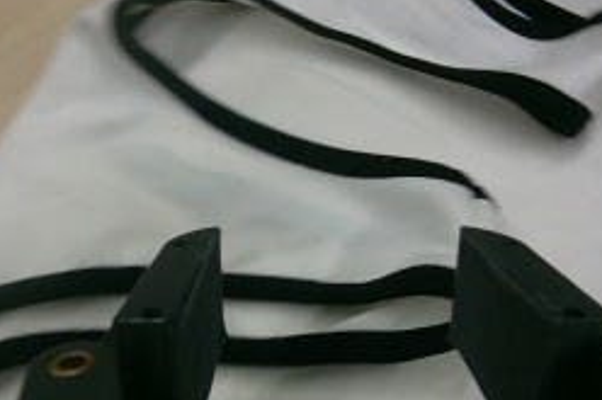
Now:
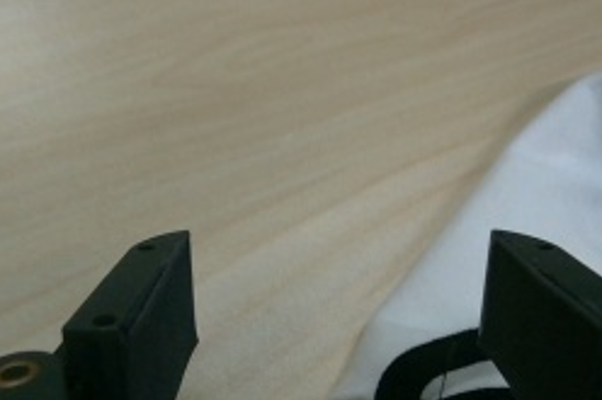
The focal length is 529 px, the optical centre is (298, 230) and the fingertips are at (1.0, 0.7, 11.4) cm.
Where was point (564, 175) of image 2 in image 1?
[66, 124]
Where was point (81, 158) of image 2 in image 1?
out of view
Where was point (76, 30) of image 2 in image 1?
out of view
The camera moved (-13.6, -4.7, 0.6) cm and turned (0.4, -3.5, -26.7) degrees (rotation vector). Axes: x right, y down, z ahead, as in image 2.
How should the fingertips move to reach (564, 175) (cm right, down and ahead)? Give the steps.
Same point in image 1: (66, 124)
Lens distortion: small
Without the rotation = (66, 124) rotated by (-0.4, 3.5, 26.7) degrees = (172, 46)
Parallax in x = 172 - 564 = -392 px
Pixels from centre = 172 - 298 = -126 px
Depth = (focal length * move right - pixels from centre * move ahead) / parallax = (529 * (-13.6) - (-126) * 0.6) / (-392) = (-7194.4 - (-75.6)) / (-392) = -7118.8 / (-392) = 18.2 cm
Right of the camera = (x - centre x) * depth / focal length = (564 - 298) * 18.2 / 529 = 9.2 cm
Down from the camera = (y - centre y) * depth / focal length = (175 - 230) * 18.2 / 529 = -1.9 cm
Offset = (right, down, depth) - fingertips = (9.2, -1.9, 18.2) - (1.0, 0.7, 11.4) = (8.2, -2.6, 6.8) cm
Would the fingertips close on that exact spot? no
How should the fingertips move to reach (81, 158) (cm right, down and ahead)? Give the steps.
Same point in image 1: out of view, so can't triangulate
Depth by eye ~ 15.3 cm
Right of the camera = (x - centre x) * depth / focal length = (81 - 298) * 15.3 / 529 = -6.3 cm
Down from the camera = (y - centre y) * depth / focal length = (158 - 230) * 15.3 / 529 = -2.1 cm
Offset = (right, down, depth) - fingertips = (-6.3, -2.1, 15.3) - (1.0, 0.7, 11.4) = (-7.3, -2.8, 3.9) cm
Would the fingertips close on that exact spot? no
